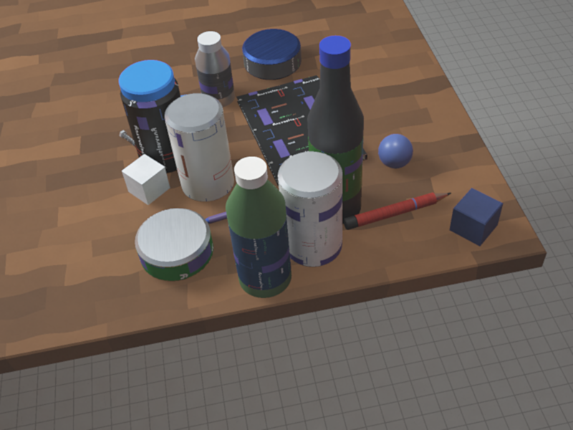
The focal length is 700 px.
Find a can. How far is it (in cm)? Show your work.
Position in the image: (271, 54)
Edges: (242, 56), (300, 52)
Span in the image = √((300 - 242)² + (56 - 52)²) = 58 px
True span ≈ 8.3 cm
Distance from the camera = focal length × true span / span in the image = 700 × 8.3 / 58 = 100.2 cm
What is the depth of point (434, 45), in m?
2.311
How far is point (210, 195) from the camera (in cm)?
85.2
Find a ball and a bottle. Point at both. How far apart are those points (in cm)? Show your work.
Ball: at (395, 151), depth ≈ 85.3 cm
Bottle: at (339, 120), depth ≈ 71.6 cm
Difference in the image plane ≈ 8.1 cm
Depth difference = 85.3 - 71.6 = 13.7 cm
Straight-line distance = √(difference in the image plane² + depth difference²) = √(8.1² + 13.7²) = 15.9 cm
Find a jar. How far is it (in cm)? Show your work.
Position in the image: (150, 108)
Edges: (140, 62), (173, 171)
Span in the image = √((173 - 140)² + (171 - 62)²) = 114 px
True span ≈ 14.1 cm
Distance from the camera = focal length × true span / span in the image = 700 × 14.1 / 114 = 86.6 cm
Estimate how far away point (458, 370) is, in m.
1.530
